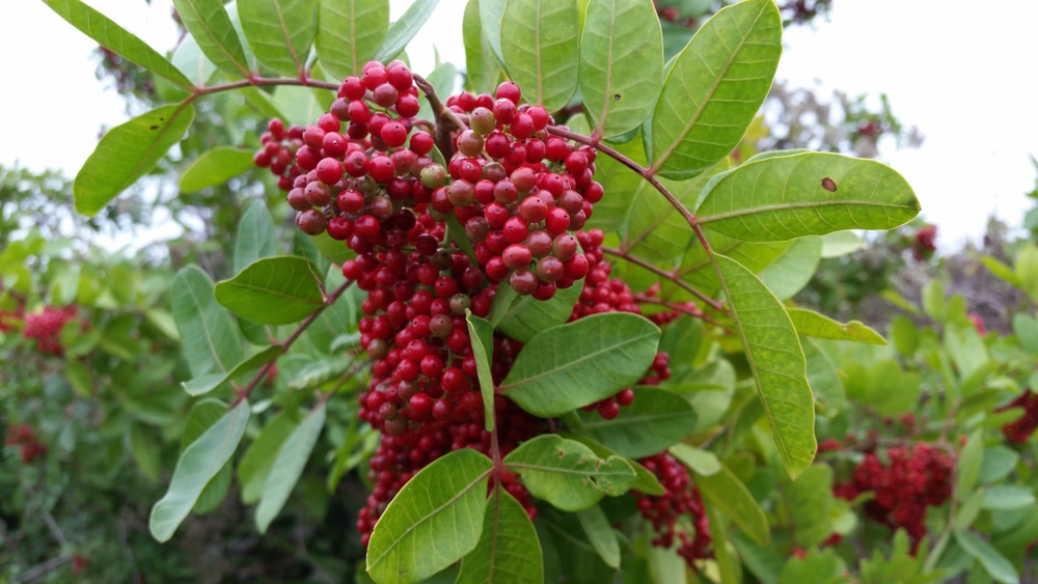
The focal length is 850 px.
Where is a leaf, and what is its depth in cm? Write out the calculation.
Pixel: (806, 198)
Endpoints: (695, 211), (911, 192)
Span in the image = √((911 - 695)² + (211 - 192)²) = 217 px
Actual span ≈ 5.4 cm
Depth = focal length × actual span / span in the image = 850 × 5.4 / 217 = 21.2 cm
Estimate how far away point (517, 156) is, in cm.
22.1
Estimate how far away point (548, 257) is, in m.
0.21
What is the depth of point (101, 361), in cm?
63.0
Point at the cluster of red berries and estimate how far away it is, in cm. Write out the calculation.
Pixel: (437, 269)
Endpoints: (404, 65), (528, 513)
Span in the image = √((528 - 404)² + (513 - 65)²) = 465 px
Actual span ≈ 12.9 cm
Depth = focal length × actual span / span in the image = 850 × 12.9 / 465 = 23.6 cm
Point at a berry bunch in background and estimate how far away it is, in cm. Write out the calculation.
Pixel: (901, 485)
Endpoints: (838, 496), (951, 476)
Span in the image = √((951 - 838)² + (496 - 476)²) = 115 px
Actual span ≈ 6.9 cm
Depth = focal length × actual span / span in the image = 850 × 6.9 / 115 = 51.0 cm
